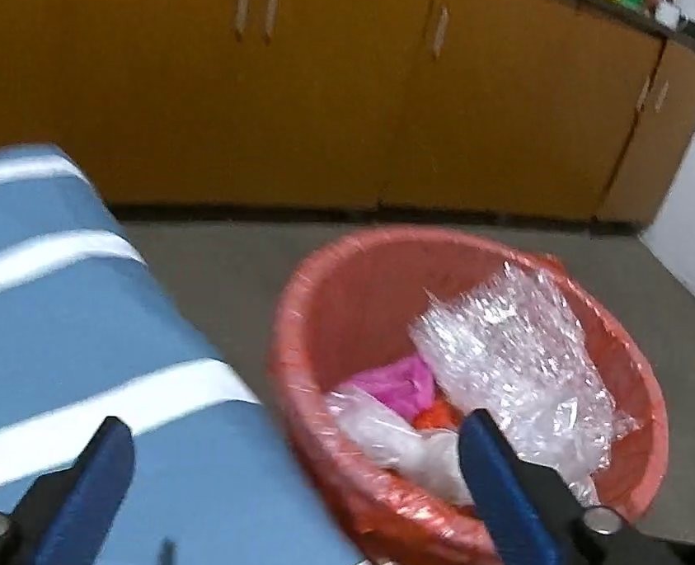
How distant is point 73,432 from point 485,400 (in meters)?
0.276

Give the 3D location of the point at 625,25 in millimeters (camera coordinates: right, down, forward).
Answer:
(794, -710, 1136)

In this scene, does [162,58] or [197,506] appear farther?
[162,58]

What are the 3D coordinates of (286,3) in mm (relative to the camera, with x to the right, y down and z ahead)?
(-113, -566, 918)

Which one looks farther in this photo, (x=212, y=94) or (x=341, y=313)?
(x=212, y=94)

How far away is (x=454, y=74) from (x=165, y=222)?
2.618 ft

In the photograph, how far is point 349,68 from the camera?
105.4 centimetres

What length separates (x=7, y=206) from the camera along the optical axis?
31.6 cm

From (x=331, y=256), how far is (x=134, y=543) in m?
0.236

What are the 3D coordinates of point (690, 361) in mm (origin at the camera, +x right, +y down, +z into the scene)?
(1001, 223, 1218)

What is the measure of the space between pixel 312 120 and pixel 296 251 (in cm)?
31.8

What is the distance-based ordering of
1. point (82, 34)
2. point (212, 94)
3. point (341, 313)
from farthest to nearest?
point (212, 94)
point (82, 34)
point (341, 313)

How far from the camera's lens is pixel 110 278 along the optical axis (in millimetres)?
287

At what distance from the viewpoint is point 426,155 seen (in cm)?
126.8

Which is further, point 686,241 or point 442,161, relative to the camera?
point 686,241

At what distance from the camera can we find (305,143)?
45.28 inches

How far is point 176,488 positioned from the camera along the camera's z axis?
0.201 m

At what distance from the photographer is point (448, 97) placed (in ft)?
3.833

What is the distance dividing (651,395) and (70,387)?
38.0 cm

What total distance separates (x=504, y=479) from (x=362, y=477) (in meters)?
0.153

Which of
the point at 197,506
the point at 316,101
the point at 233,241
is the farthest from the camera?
the point at 233,241

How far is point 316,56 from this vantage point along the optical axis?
101.6 centimetres

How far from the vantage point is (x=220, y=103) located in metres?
1.024
